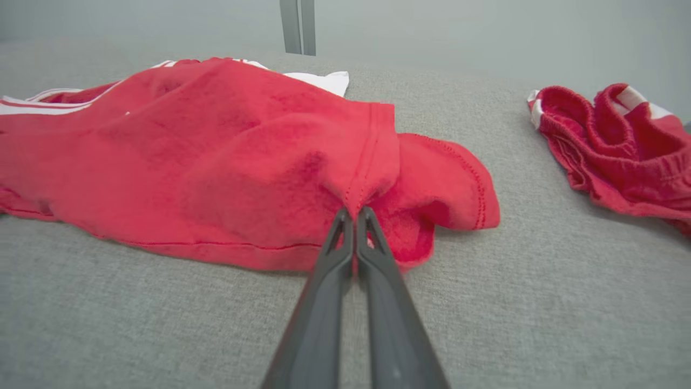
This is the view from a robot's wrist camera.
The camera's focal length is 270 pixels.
point-to-point distance the surface at (195, 99)–the surface at (526, 24) (inches) = 26.4
distance from camera to the surface at (66, 173) (inches) = 6.5
the surface at (404, 35) ↔ the surface at (47, 138) distance (inches) = 24.7
the surface at (526, 24) or the surface at (195, 99) in front = surface at (195, 99)
the surface at (66, 173) to the surface at (191, 257) dist (inches) = 4.3
the surface at (47, 138) range from camera (inches) = 7.2
closer one (the surface at (641, 117), the surface at (404, 35)) = surface at (641, 117)
the surface at (191, 257) z-depth (inches) = 5.8
